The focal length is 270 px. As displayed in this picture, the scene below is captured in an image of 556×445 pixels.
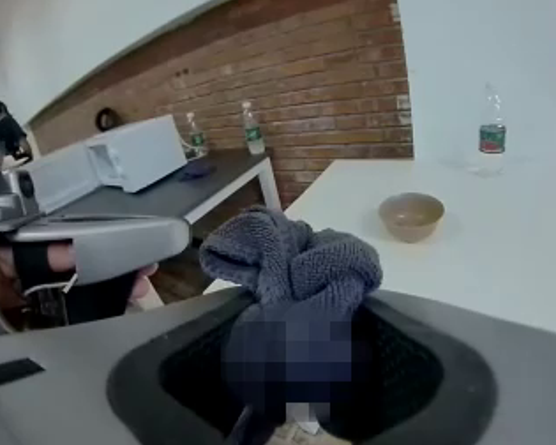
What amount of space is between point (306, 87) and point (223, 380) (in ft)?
3.230

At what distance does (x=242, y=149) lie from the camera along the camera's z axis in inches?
48.05

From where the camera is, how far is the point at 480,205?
442 millimetres

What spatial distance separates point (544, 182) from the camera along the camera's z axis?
414mm

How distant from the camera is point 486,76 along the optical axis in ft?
1.503

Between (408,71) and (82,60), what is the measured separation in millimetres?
2020

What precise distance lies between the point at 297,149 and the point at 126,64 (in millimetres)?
1264

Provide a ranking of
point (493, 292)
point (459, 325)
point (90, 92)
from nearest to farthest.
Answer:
point (459, 325)
point (493, 292)
point (90, 92)

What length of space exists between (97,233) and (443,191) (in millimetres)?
602

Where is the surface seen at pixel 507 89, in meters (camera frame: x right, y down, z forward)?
(0.549, -0.288, 0.445)

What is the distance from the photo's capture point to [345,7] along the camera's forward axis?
66.1 centimetres

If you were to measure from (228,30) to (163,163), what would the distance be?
24.48 inches

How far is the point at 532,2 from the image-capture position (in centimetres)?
30.1

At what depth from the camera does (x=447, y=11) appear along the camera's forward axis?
1.371 feet

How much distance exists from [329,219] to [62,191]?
3.979ft

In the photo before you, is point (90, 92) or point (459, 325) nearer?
point (459, 325)

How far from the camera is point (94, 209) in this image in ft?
3.151

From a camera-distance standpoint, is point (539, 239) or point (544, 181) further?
point (544, 181)

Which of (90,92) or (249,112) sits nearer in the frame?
(249,112)

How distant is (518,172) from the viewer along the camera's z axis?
0.476 meters

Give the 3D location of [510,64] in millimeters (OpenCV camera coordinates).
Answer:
(545, -337, 410)

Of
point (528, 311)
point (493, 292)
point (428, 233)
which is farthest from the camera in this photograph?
point (428, 233)

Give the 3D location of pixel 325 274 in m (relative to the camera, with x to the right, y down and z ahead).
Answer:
(0.017, 0.019, 0.097)
